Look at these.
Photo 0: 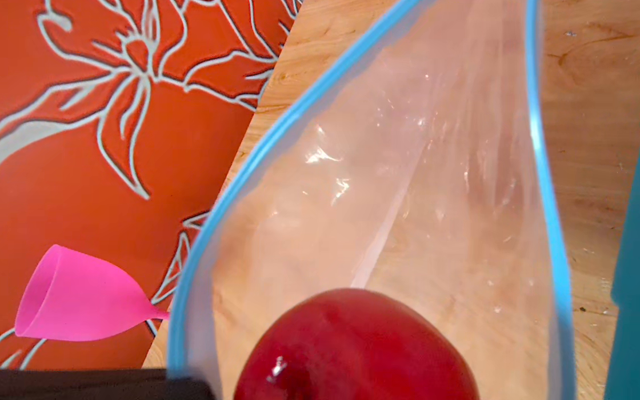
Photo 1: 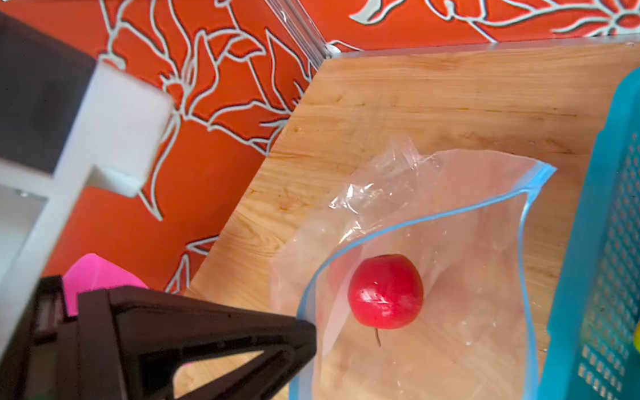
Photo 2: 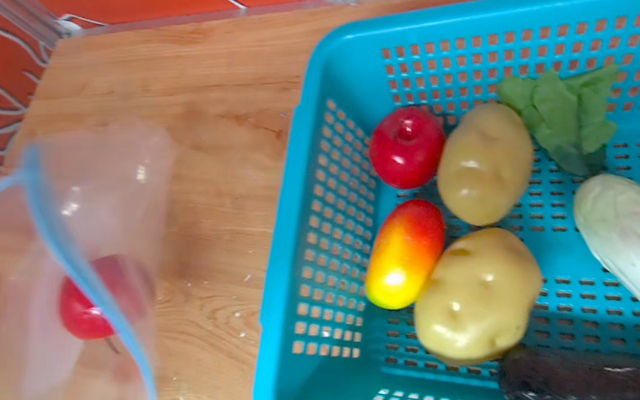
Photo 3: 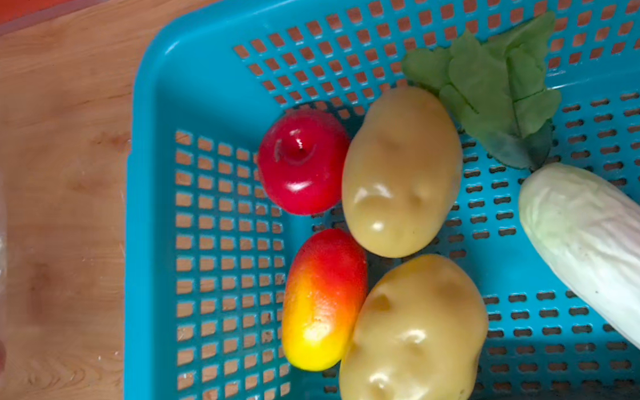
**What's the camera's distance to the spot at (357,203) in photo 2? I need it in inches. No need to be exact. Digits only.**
12

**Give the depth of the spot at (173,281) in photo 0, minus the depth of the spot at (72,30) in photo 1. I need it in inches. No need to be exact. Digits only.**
4

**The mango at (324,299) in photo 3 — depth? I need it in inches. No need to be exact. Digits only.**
8

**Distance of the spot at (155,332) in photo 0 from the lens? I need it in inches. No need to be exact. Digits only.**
24

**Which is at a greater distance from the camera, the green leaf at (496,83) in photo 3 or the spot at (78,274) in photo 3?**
spot at (78,274) in photo 3

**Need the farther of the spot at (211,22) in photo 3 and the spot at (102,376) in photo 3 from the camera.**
spot at (102,376) in photo 3

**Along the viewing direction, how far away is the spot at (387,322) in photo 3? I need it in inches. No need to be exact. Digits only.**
7

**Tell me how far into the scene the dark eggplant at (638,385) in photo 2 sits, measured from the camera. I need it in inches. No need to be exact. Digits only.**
8

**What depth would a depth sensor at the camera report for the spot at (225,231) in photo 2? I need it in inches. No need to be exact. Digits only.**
16

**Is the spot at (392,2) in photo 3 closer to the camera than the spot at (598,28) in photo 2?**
Yes

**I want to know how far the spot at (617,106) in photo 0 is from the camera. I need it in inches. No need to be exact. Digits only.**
10

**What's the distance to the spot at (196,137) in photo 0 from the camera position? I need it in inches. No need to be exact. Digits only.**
24

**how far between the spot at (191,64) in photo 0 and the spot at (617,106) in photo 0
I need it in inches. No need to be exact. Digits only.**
21

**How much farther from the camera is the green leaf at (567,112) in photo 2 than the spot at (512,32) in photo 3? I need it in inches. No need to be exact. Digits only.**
3

